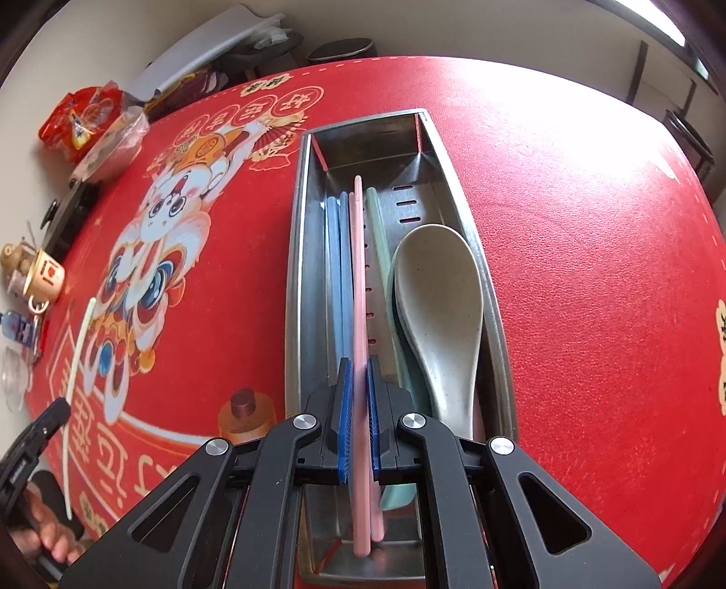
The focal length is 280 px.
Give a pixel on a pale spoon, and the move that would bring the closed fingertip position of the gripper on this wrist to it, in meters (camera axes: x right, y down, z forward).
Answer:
(439, 308), offset (0.034, -0.033, -0.014)

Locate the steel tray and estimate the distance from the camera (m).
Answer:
[296,280], 0.135 m

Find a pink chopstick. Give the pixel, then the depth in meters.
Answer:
[358, 280], 0.151 meters

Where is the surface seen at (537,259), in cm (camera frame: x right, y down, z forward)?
(11.5, -2.7, 15.2)

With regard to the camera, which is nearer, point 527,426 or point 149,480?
point 527,426

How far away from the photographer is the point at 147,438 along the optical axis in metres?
0.163

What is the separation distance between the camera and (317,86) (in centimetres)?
29.7

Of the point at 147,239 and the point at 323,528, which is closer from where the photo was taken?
the point at 323,528

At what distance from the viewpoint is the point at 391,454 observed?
0.213ft

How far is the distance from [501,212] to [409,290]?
0.354 ft

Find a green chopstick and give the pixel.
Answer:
[377, 217]

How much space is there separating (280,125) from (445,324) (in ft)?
0.961

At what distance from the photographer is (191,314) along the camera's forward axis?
0.638 ft

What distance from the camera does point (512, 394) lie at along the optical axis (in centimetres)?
9.5

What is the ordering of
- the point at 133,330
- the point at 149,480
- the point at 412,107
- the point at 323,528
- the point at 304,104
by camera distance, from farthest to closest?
the point at 304,104 > the point at 412,107 > the point at 133,330 > the point at 149,480 > the point at 323,528

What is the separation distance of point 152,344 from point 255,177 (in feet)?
0.592

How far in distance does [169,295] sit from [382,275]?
186mm

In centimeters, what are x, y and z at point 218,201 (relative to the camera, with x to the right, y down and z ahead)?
(-13.7, -9.8, 23.9)

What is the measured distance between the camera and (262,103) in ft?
1.020

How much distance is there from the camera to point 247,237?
20.9cm

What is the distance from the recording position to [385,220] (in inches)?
7.25
